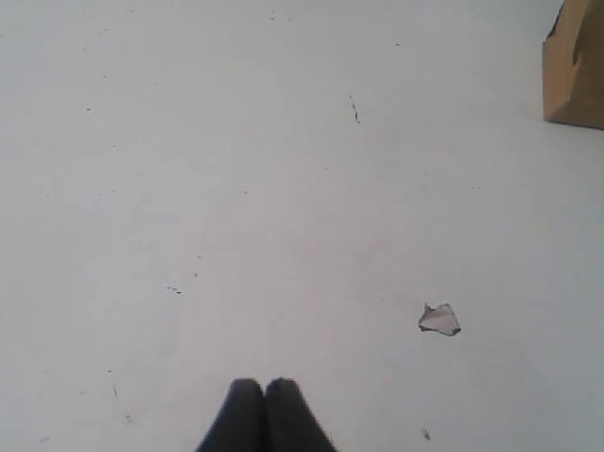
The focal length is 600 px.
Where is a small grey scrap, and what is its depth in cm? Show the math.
Location: (439, 318)
Edges: (422, 314), (457, 321)
Apparent span = √((457 − 422)² + (321 − 314)²) = 36 px
Real span ≈ 1.8 cm
Depth = focal length × real span ÷ apparent span = 600 × 1.8 ÷ 36 = 30.0 cm
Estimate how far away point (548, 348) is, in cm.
30.0
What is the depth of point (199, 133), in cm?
44.9
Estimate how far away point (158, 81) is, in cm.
51.0
